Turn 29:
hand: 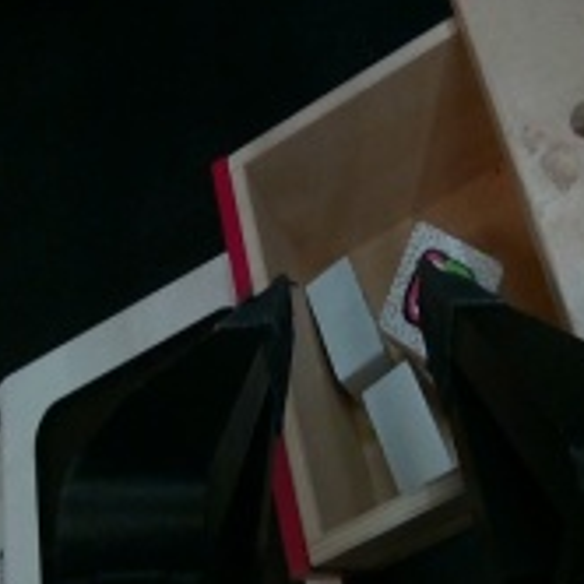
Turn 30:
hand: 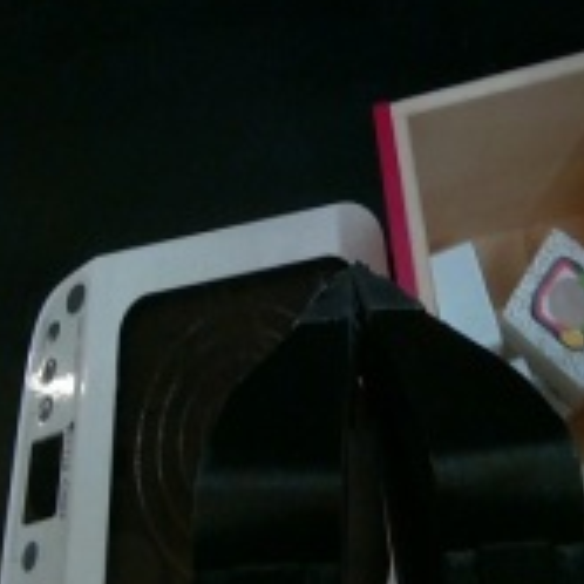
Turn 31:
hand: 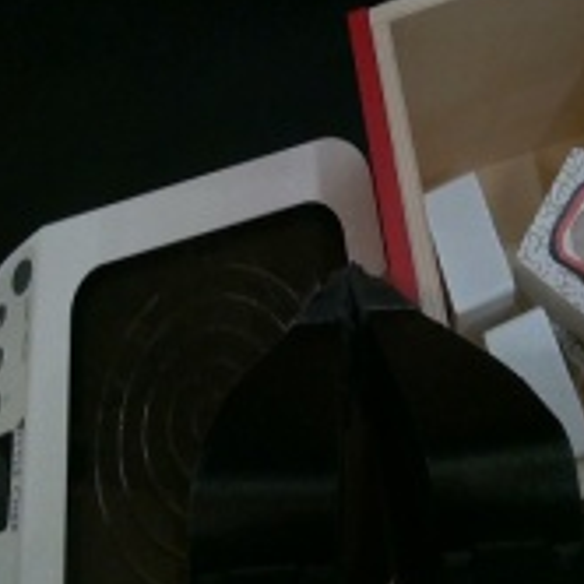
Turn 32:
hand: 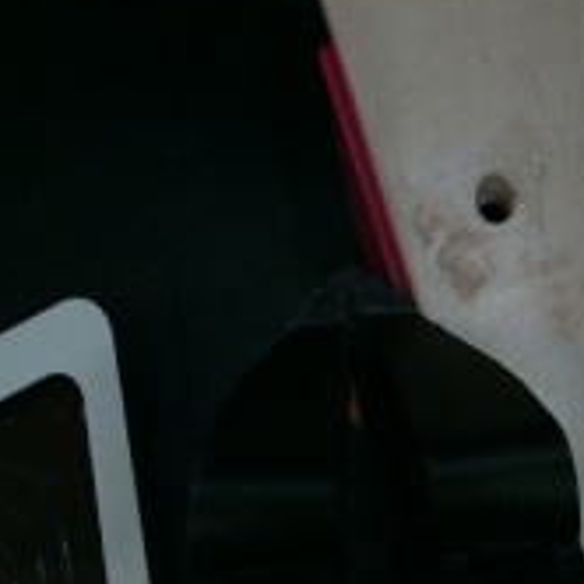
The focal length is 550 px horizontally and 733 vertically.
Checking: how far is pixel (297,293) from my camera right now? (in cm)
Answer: approx. 23.4 centimeters
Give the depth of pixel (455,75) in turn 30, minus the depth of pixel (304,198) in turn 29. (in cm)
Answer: 9.5 centimeters
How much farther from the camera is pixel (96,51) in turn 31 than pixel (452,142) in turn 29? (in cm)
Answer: 8.4 centimeters
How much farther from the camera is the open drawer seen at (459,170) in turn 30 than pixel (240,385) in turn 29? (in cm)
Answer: 14.0 centimeters
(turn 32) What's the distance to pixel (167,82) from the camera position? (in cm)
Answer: approx. 28.4 centimeters
